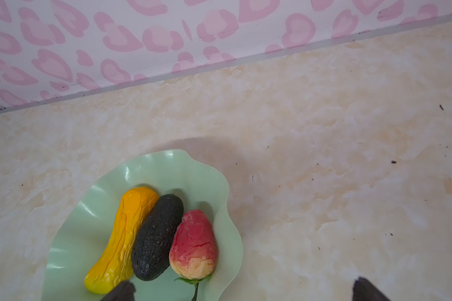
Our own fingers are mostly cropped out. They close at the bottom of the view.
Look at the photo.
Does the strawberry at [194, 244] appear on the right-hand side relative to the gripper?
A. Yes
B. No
B. No
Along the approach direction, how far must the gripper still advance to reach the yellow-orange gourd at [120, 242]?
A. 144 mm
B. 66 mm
A. 144 mm
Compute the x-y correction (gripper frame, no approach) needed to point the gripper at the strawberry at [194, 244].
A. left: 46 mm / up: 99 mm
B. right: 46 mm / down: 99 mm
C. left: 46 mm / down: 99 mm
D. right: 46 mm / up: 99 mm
C. left: 46 mm / down: 99 mm
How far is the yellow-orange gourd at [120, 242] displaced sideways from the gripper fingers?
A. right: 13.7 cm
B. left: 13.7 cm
B. left: 13.7 cm
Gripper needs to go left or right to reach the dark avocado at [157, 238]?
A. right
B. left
B. left
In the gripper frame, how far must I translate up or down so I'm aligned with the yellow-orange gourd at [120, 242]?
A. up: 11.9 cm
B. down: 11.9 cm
B. down: 11.9 cm
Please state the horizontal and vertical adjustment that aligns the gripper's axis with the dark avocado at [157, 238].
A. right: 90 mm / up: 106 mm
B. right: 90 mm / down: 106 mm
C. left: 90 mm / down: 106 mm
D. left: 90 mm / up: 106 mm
C. left: 90 mm / down: 106 mm
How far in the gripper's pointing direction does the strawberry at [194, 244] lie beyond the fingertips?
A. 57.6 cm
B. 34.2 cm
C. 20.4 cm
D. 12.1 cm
D. 12.1 cm
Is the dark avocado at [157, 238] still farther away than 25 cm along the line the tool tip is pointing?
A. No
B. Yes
A. No
